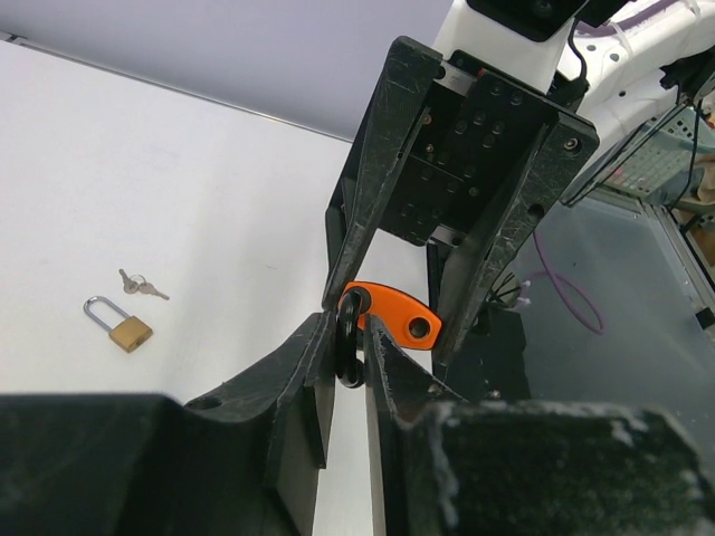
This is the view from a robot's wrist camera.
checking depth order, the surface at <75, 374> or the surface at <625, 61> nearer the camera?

surface at <625, 61>

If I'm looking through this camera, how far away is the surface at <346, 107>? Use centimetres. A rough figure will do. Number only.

76

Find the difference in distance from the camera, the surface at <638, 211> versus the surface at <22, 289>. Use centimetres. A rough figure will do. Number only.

49

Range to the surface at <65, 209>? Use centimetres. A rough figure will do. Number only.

50

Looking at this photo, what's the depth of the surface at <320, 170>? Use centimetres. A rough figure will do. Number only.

68

